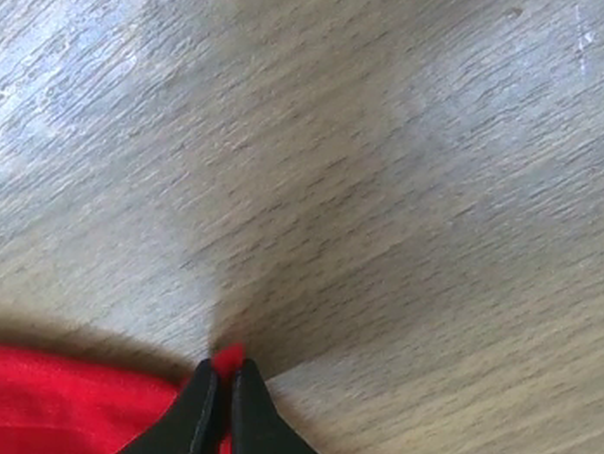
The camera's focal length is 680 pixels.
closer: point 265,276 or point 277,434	point 277,434
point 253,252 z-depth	133 mm
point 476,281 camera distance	134 mm
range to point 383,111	119 mm
